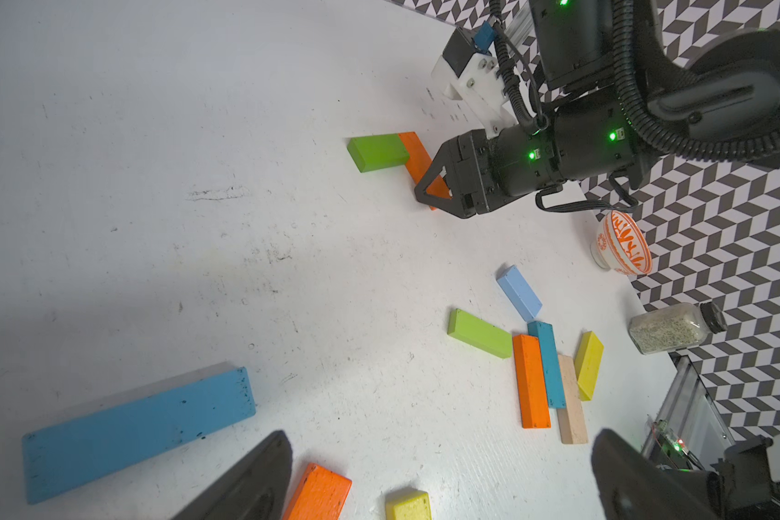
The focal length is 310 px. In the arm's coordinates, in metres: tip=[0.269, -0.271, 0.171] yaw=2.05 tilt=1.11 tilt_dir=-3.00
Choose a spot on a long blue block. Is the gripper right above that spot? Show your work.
Long blue block: at (136, 429)
Spot straight below the gripper: (304, 448)
Offset right in the picture: about -0.088 m
Offset up in the picture: about 0.007 m
Picture right, in the arm's axes = (cos(yaw), sin(yaw)) = (cos(2.05), sin(2.05)) = (-0.461, 0.887)
Picture up, in the arm's axes = (-sin(yaw), cos(yaw)) = (-0.887, -0.461)
Move = offset right * picture right + offset up * picture up = -0.088 * (-0.461, 0.887) + 0.007 * (-0.887, -0.461) = (0.034, -0.081) m
New position = tip + move = (0.269, -0.271) + (0.034, -0.081) = (0.303, -0.352) m
Distance to move = sqrt(0.034^2 + (-0.081)^2) = 0.088 m
Lined up (within 0.02 m)? 0.088 >= 0.02, so no
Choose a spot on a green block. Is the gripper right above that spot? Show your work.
Green block: at (375, 153)
Spot straight below the gripper: (304, 448)
Offset right in the picture: about 0.019 m
Offset up in the picture: about 0.251 m
Picture right, in the arm's axes = (cos(yaw), sin(yaw)) = (cos(2.05), sin(2.05)) = (-0.461, 0.887)
Picture up, in the arm's axes = (-sin(yaw), cos(yaw)) = (-0.887, -0.461)
Move = offset right * picture right + offset up * picture up = 0.019 * (-0.461, 0.887) + 0.251 * (-0.887, -0.461) = (-0.231, -0.099) m
New position = tip + move = (0.269, -0.271) + (-0.231, -0.099) = (0.038, -0.370) m
Distance to move = sqrt((-0.231)^2 + (-0.099)^2) = 0.251 m
Lined up (within 0.02 m)? 0.251 >= 0.02, so no
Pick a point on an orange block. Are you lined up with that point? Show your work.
Orange block: at (414, 155)
Spot straight below the gripper: (304, 448)
Offset right in the picture: about 0.065 m
Offset up in the picture: about 0.275 m
Picture right, in the arm's axes = (cos(yaw), sin(yaw)) = (cos(2.05), sin(2.05)) = (-0.461, 0.887)
Picture up, in the arm's axes = (-sin(yaw), cos(yaw)) = (-0.887, -0.461)
Move = offset right * picture right + offset up * picture up = 0.065 * (-0.461, 0.887) + 0.275 * (-0.887, -0.461) = (-0.274, -0.069) m
New position = tip + move = (0.269, -0.271) + (-0.274, -0.069) = (-0.005, -0.340) m
Distance to move = sqrt((-0.274)^2 + (-0.069)^2) = 0.283 m
Lined up (within 0.02 m)? 0.283 >= 0.02, so no
